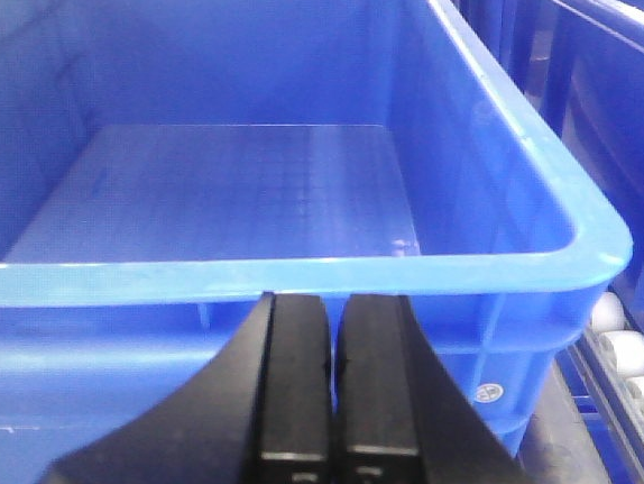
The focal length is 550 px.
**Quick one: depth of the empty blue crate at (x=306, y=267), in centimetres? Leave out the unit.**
14.6

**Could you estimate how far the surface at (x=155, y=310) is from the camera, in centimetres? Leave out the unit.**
14.3

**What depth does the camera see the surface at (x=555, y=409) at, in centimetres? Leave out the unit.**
28.2

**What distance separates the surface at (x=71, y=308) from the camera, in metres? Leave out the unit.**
0.140

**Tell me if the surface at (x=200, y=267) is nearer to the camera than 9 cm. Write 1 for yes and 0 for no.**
0

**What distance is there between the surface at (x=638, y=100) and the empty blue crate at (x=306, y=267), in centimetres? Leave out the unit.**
27.2

